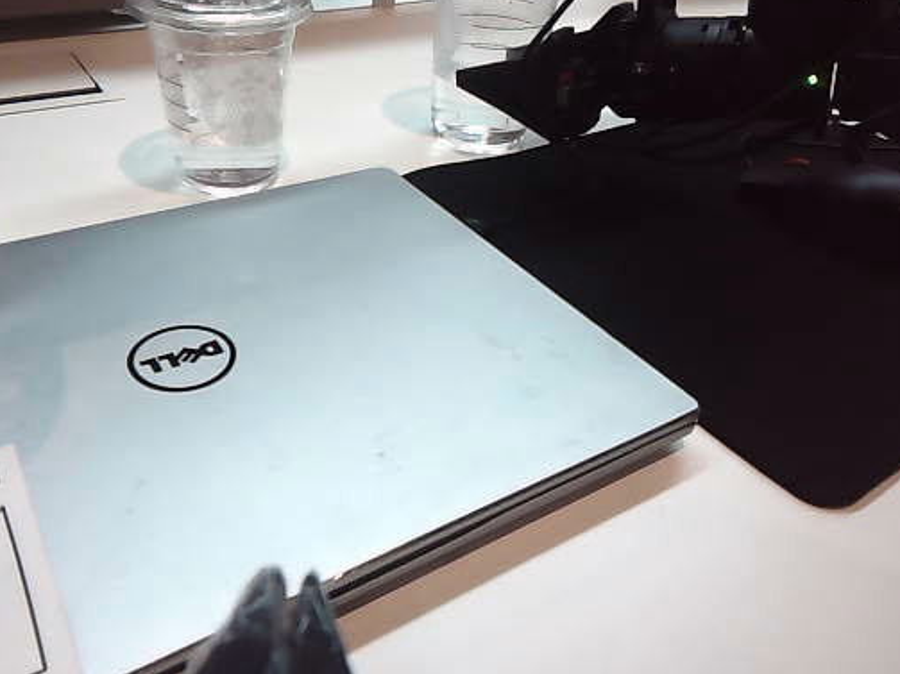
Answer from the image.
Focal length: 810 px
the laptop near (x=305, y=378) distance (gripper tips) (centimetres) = 21.6
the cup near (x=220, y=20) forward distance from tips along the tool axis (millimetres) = 353
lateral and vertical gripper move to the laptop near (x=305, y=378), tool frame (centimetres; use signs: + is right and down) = (-1.7, 10.5)
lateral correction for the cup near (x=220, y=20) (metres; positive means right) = -0.069
